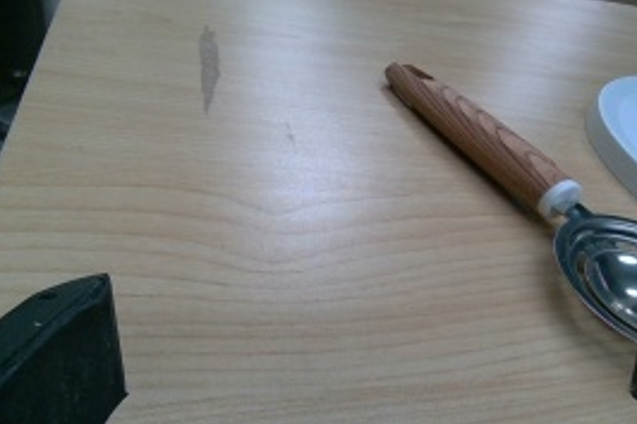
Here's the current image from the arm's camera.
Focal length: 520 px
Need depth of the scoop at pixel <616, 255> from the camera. 189 mm
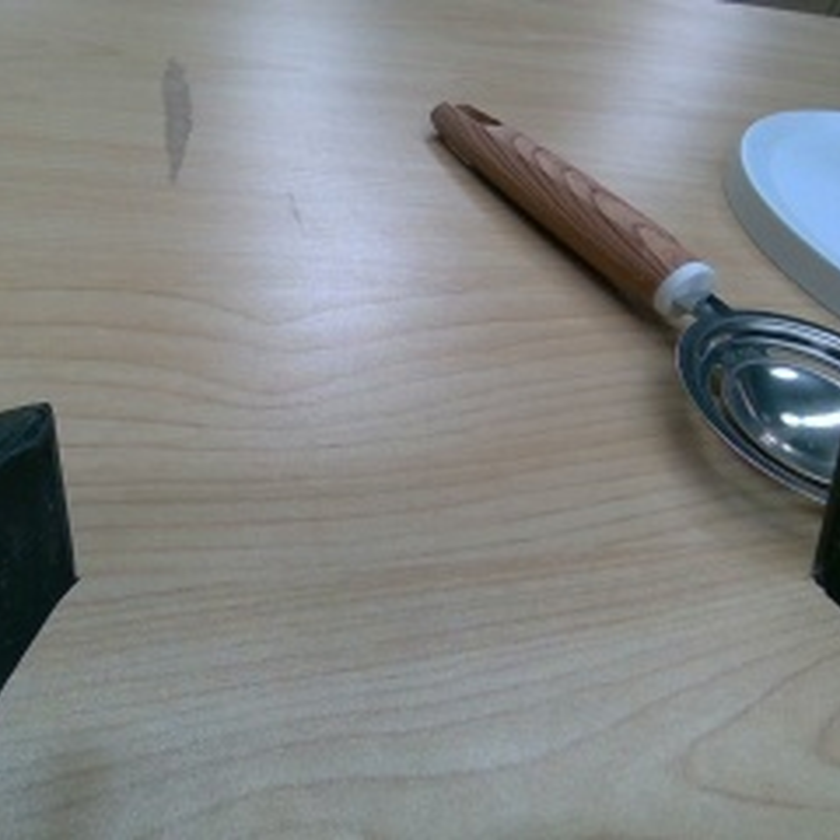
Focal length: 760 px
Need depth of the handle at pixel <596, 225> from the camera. 221 mm
